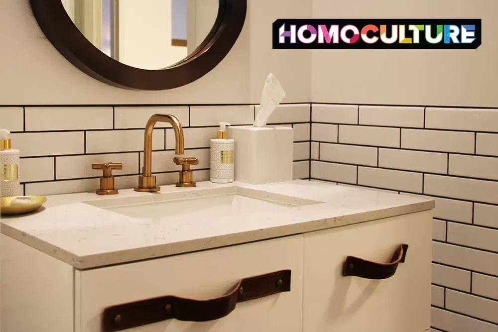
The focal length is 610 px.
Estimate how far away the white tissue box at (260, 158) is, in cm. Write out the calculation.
Opposite edges: (229, 135), (293, 135)
Actual size ≈ 19.4 cm
Size in the image = 293 - 229 = 64 px
Depth = focal length · actual size / size in the image = 610 · 19.4 / 64 = 184.9 cm
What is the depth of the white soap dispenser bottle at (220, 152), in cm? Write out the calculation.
Opposite edges: (221, 122), (221, 183)
Actual size ≈ 18.4 cm
Size in the image = 183 - 122 = 61 px
Depth = focal length · actual size / size in the image = 610 · 18.4 / 61 = 184.0 cm
